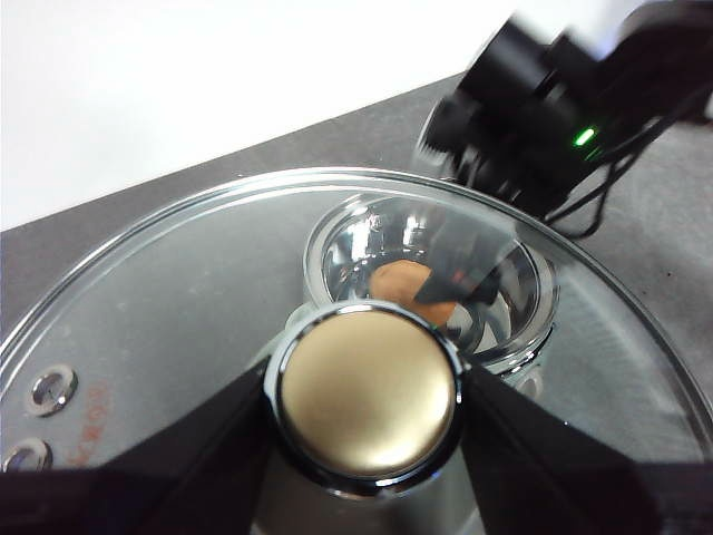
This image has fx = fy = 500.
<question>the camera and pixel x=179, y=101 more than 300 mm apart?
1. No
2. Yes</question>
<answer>2</answer>
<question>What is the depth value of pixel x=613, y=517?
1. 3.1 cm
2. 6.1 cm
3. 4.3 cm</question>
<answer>2</answer>
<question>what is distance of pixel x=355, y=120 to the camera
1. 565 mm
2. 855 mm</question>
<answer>2</answer>
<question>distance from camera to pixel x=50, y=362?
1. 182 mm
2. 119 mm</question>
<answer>1</answer>
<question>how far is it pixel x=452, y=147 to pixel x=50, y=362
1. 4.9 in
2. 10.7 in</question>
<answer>2</answer>
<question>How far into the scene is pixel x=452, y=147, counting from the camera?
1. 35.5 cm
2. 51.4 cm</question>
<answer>1</answer>
